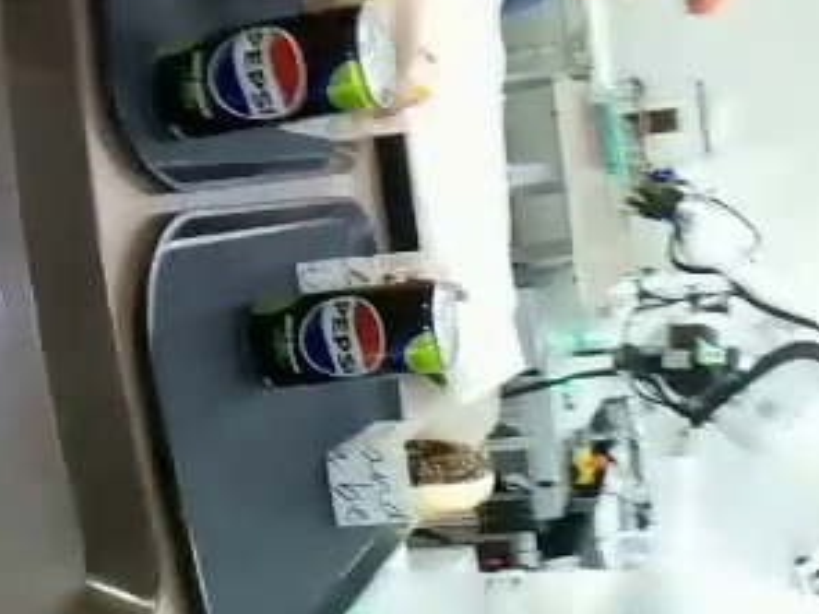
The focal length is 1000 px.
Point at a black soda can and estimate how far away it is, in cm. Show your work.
Position in the image: (358, 330)
Endpoints: (250, 340), (454, 325)
Size in pixels = √((454 − 250)² + (340 − 325)²) = 205 px
True size ≈ 11.9 cm
Depth = focal length × true size / size in pixels = 1000 × 11.9 / 205 = 58.0 cm
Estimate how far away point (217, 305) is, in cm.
51.4
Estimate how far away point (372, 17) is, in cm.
44.2
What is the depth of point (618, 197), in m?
2.47
